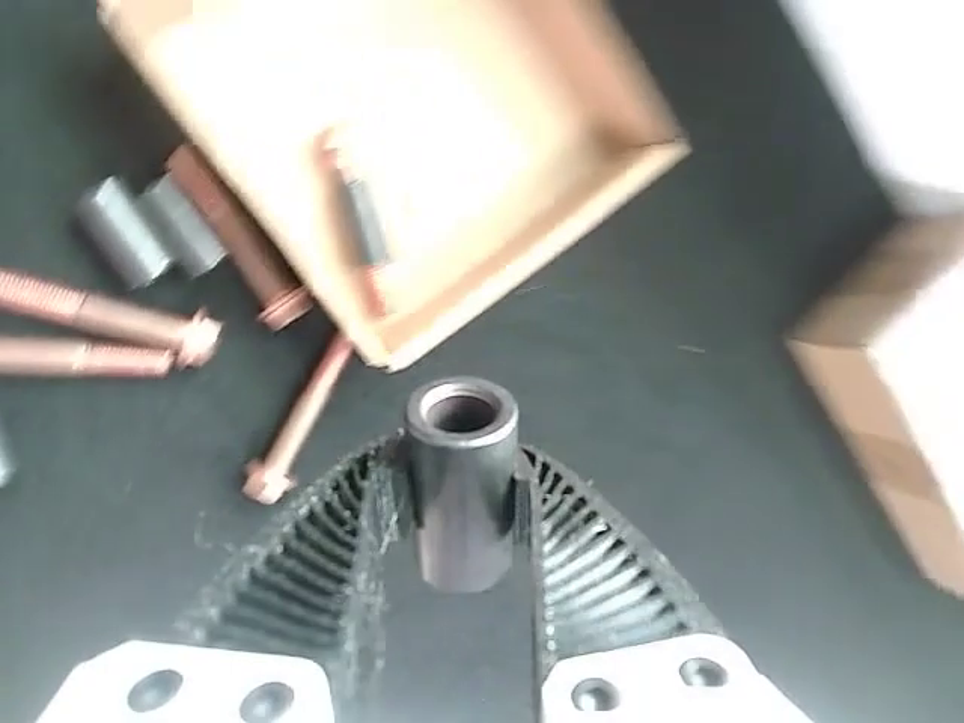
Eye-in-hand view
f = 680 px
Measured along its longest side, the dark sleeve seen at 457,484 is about 0.04 metres.
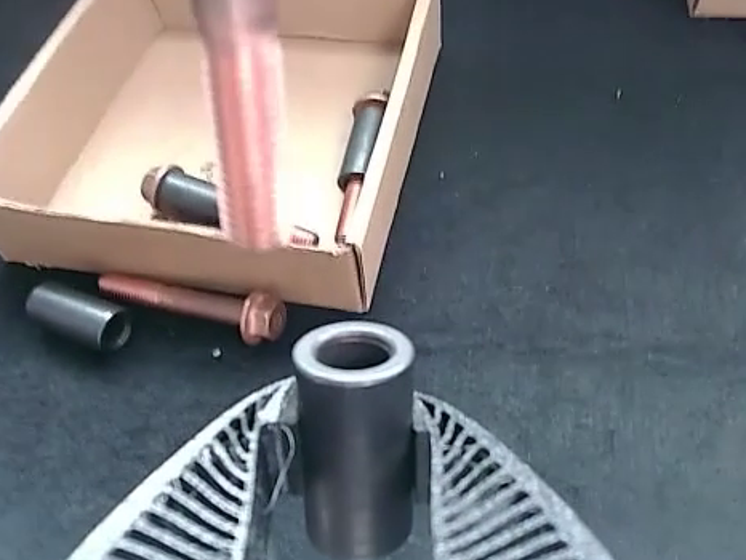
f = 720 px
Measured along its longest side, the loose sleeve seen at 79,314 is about 0.04 metres.
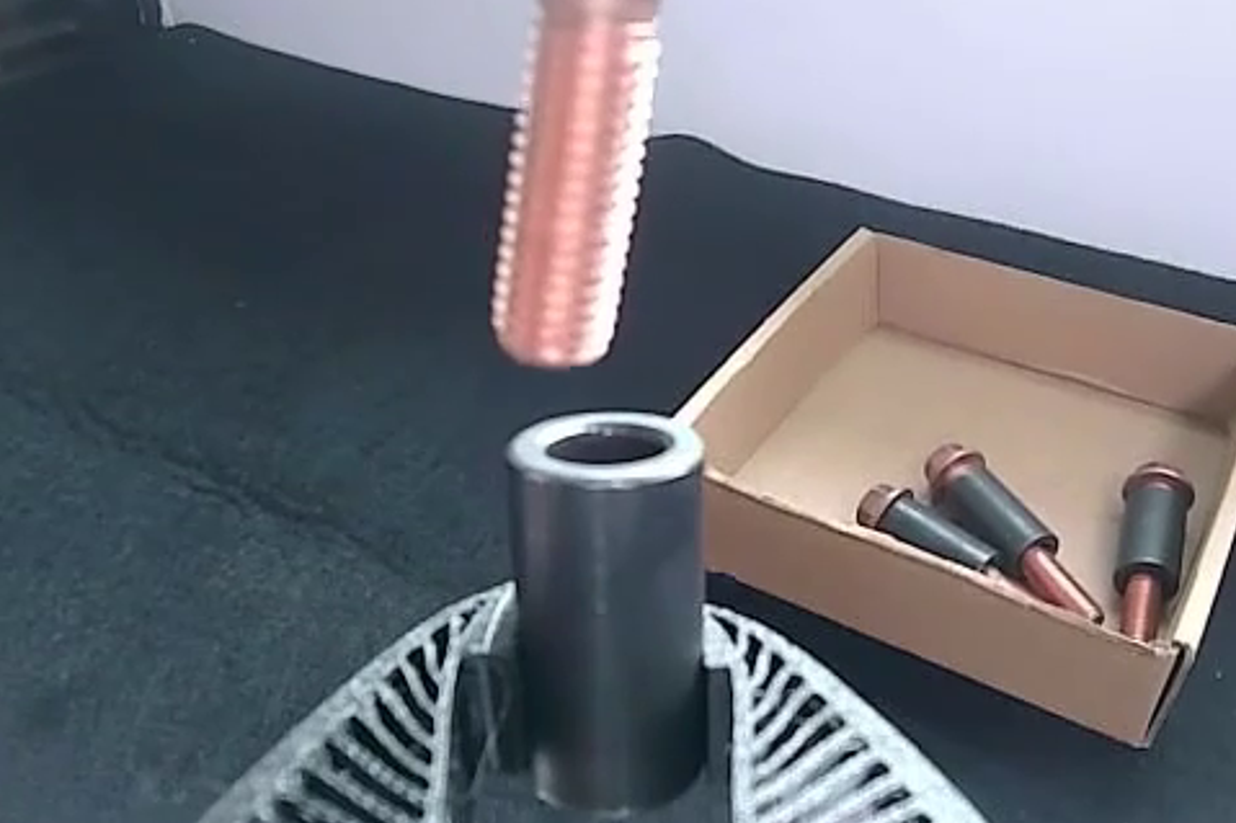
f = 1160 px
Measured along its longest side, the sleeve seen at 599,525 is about 0.04 metres.
